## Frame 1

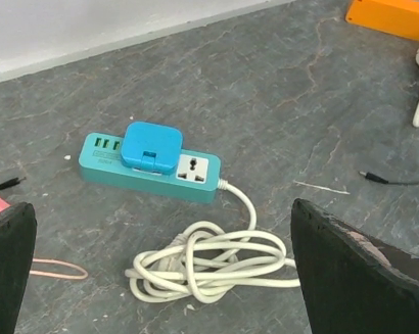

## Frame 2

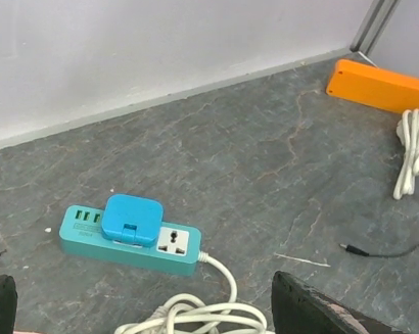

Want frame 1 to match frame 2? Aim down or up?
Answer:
up
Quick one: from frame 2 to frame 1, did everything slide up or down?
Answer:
up
